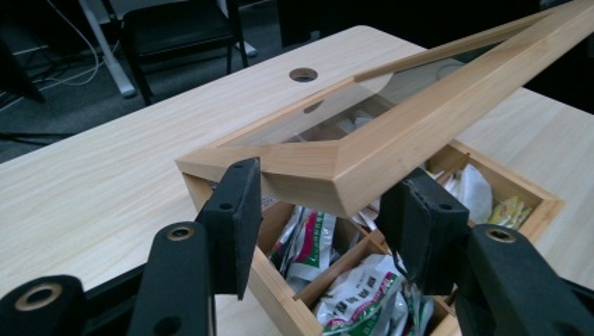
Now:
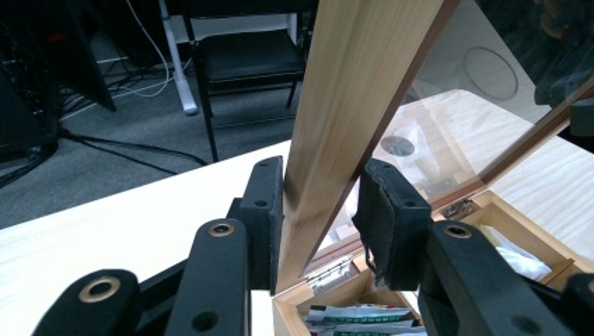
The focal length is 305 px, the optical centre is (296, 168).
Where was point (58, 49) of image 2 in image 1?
out of view
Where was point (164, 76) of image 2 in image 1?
[93, 62]
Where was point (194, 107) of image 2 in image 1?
[131, 88]
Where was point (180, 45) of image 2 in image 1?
[103, 26]
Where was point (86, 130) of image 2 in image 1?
[15, 127]
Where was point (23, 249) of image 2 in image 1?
out of view
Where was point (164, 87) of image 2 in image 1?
[95, 73]
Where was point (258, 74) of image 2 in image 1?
[188, 43]
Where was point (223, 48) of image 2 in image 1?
[148, 21]
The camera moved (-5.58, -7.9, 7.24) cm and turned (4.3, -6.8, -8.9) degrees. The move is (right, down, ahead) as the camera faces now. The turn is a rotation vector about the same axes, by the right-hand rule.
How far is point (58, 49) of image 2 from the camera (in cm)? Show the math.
In image 1: out of view, so can't triangulate
Depth by eye: about 141.9 cm
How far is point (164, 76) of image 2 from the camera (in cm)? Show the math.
In image 1: (93, 62)
Lens distortion: small
Corrected for the turn = (93, 62) rotated by (-4.3, 6.8, 8.9) degrees = (161, 68)
Parallax in y = 68 - 76 = -8 px, too small to triangulate
Depth by eye: about 193.0 cm
